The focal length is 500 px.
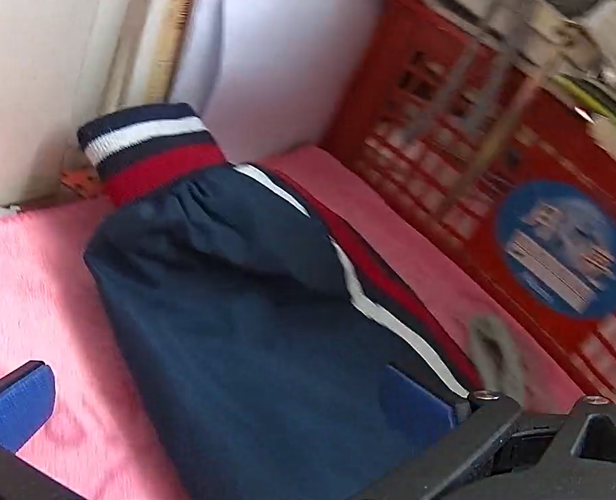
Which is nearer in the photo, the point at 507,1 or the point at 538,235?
the point at 507,1

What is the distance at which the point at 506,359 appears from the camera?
0.813 feet

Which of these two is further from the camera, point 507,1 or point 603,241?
point 603,241

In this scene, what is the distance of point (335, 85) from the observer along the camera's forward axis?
337 mm

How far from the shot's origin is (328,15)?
0.28 m

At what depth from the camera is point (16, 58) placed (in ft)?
0.54

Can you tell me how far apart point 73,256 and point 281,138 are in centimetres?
18.5

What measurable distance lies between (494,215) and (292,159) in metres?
0.14

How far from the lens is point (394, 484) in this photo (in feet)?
0.23

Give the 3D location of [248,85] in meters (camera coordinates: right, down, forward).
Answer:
(-0.032, -0.093, 0.274)

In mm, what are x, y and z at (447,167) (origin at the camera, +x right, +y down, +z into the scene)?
(94, -54, 325)

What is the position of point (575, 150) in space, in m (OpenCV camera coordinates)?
(0.168, -0.059, 0.276)

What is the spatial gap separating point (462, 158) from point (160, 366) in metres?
0.25

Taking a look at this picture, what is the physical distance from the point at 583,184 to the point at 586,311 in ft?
0.27

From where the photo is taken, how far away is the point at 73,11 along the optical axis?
0.17 m

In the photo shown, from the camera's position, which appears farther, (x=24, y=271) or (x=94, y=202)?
(x=94, y=202)

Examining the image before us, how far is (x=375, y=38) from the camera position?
32.5 centimetres

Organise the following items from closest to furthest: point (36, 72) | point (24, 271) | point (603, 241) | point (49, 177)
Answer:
point (24, 271)
point (36, 72)
point (49, 177)
point (603, 241)

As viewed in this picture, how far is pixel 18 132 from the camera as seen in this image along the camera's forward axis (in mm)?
184

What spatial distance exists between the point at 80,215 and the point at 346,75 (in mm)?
221

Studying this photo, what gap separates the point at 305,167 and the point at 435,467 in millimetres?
252

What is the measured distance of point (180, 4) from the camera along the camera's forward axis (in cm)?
20.6

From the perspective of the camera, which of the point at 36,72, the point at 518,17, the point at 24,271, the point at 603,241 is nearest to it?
the point at 24,271
